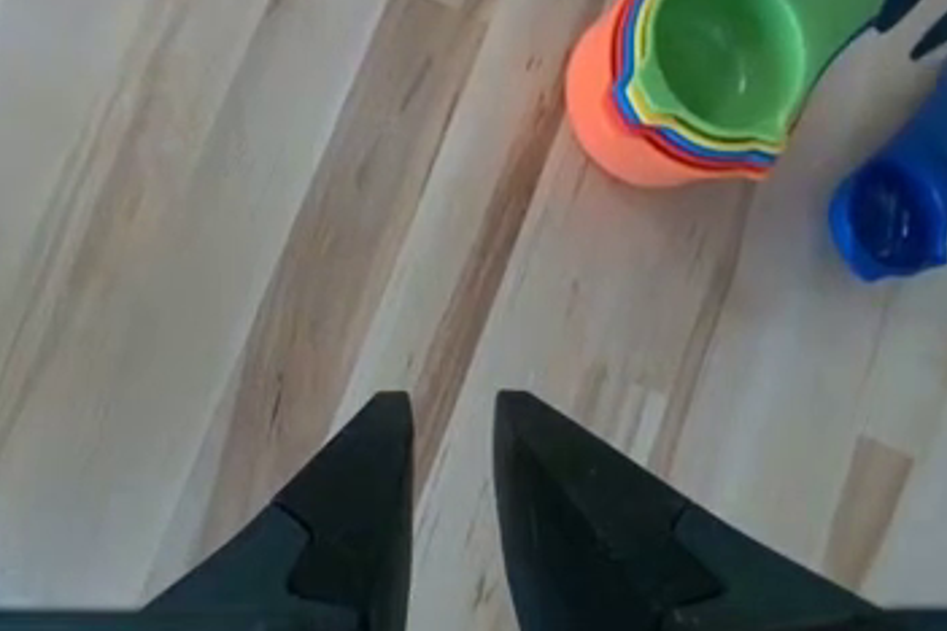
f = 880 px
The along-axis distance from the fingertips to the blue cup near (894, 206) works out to 29.0cm.
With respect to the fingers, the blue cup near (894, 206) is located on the right.
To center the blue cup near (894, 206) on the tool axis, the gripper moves 22.4cm to the right and 4.7cm down.
